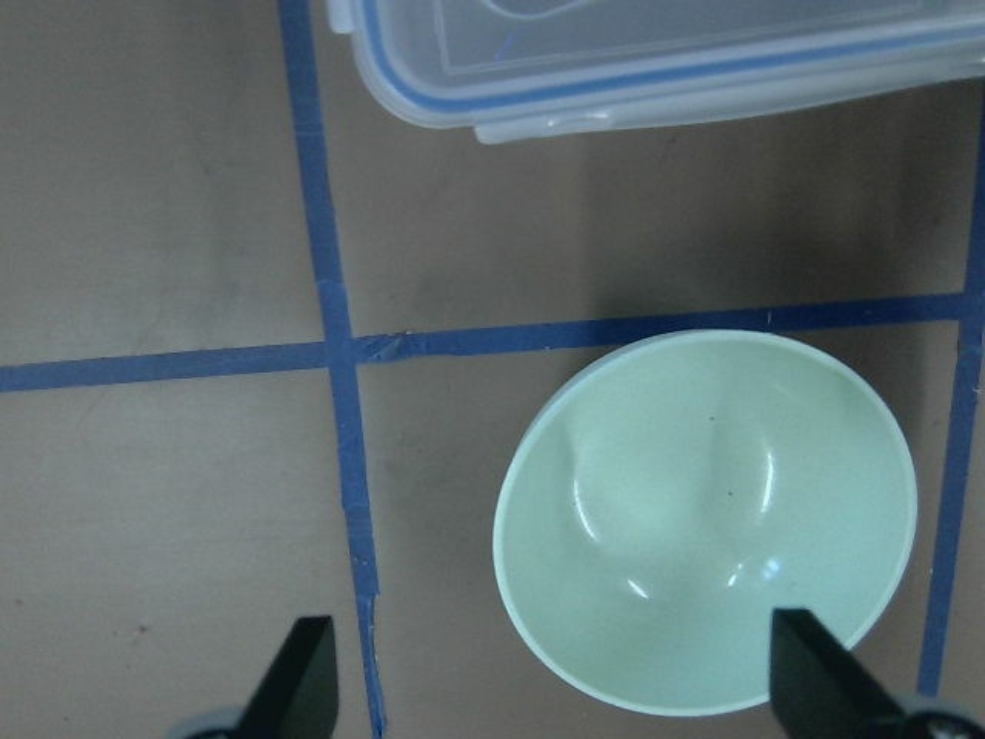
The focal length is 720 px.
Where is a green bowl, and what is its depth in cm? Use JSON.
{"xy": [713, 478], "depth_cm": 27.8}
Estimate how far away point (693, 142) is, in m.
0.249
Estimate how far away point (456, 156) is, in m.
0.247
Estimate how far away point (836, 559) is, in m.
0.250
